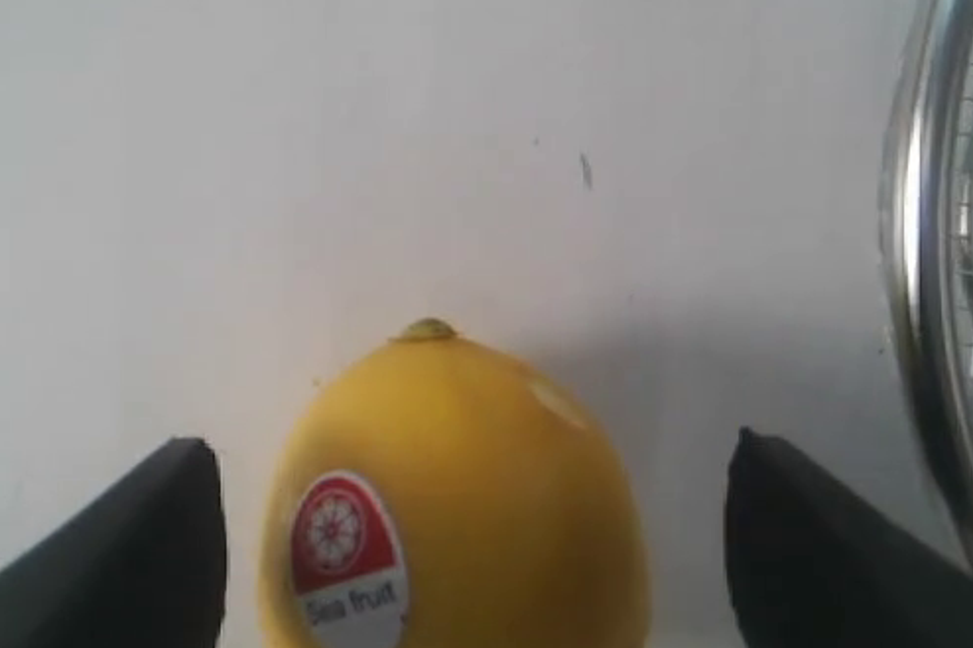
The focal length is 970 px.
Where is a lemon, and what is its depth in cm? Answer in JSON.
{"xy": [455, 591], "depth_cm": 12.0}
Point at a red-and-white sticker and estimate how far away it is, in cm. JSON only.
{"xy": [351, 585], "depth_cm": 12.2}
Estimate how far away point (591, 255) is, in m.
0.18
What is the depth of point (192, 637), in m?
0.11
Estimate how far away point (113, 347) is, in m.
0.17
